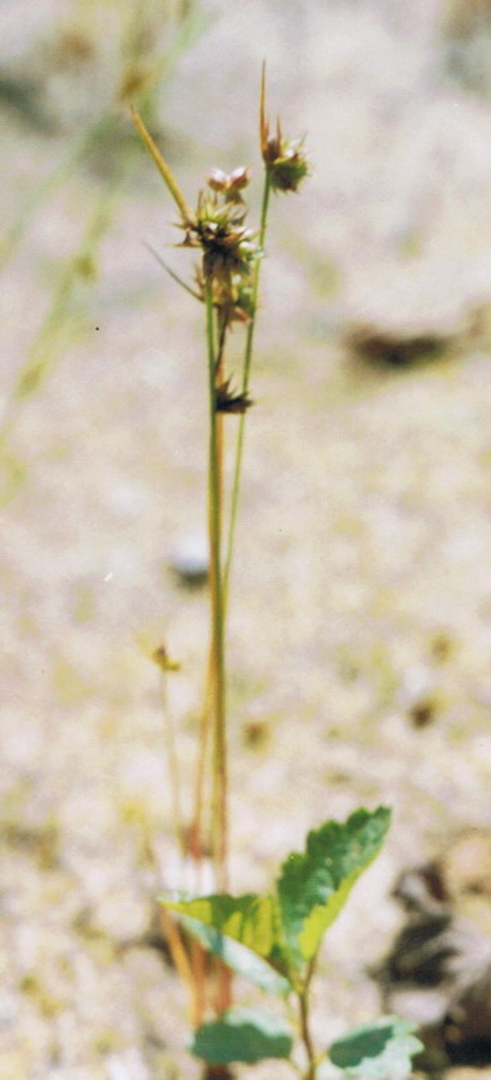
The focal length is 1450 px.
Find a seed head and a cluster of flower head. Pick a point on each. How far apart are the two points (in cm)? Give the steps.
Seed head: at (281, 153), depth ≈ 21.8 cm
Cluster of flower head: at (224, 245), depth ≈ 20.9 cm
Offset in the image plane ≈ 1.8 cm
Depth offset = 21.8 - 20.9 = 0.9 cm
Distance = √(offset in the image plane² + depth offset²) = √(1.8² + 0.9²) = 2.0 cm
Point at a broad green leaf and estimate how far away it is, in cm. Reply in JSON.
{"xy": [327, 876], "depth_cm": 24.6}
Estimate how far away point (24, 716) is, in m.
0.351
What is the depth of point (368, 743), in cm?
34.8
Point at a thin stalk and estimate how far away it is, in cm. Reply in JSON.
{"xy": [216, 610], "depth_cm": 24.1}
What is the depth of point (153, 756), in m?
0.346
